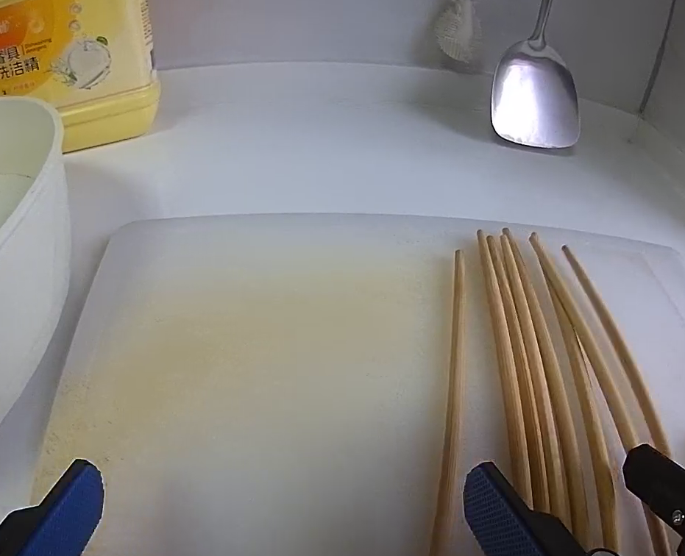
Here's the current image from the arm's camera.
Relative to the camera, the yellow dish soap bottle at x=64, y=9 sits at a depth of 231 millimetres.
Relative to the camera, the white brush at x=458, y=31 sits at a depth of 368 millimetres.
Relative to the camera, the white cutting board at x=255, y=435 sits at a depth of 149 millimetres.
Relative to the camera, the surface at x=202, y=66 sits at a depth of 364 millimetres.
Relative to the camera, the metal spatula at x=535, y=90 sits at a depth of 344 millimetres.
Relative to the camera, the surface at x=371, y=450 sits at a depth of 149 millimetres.
